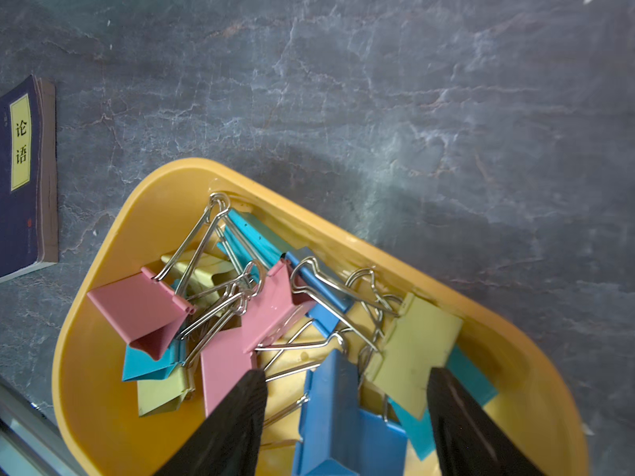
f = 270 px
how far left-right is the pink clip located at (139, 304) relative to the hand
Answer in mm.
119 left
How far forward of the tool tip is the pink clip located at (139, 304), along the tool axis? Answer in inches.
2.3
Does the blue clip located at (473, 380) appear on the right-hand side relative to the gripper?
Yes
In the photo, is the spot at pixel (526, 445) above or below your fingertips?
Below
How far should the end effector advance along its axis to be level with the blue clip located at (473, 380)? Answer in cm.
3.1
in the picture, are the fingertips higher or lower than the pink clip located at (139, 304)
Lower
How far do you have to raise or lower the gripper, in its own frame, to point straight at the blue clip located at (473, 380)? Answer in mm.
39 down
